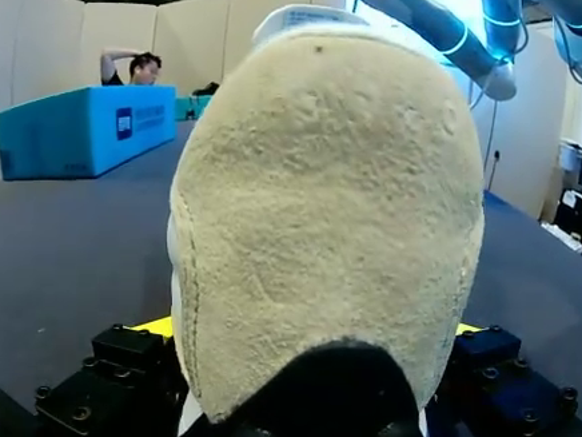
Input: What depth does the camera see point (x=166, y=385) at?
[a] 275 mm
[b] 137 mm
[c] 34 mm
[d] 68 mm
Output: d
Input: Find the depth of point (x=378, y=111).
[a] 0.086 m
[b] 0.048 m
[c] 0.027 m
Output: b
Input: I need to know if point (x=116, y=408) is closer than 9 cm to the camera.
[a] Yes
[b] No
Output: a
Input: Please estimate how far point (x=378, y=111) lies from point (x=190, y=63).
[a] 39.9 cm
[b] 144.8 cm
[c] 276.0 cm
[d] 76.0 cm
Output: c
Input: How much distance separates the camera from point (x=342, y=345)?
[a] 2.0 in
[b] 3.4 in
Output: a
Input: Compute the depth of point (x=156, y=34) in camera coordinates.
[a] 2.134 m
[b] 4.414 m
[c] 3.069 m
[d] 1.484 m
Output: a
